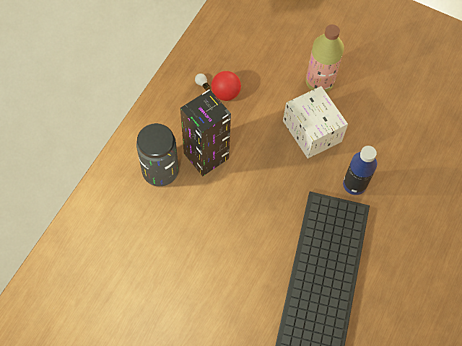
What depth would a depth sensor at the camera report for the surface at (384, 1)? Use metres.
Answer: 1.7 m
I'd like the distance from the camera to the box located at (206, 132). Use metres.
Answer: 1.4 m
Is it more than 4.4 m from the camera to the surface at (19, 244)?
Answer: no
